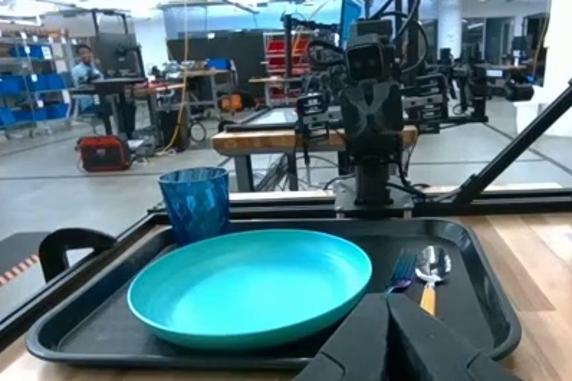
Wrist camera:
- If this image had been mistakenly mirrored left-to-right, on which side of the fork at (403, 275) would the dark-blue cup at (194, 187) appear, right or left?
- Right.
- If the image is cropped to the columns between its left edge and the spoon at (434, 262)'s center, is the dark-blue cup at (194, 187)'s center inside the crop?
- Yes.
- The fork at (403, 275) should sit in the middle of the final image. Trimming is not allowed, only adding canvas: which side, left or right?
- Right.
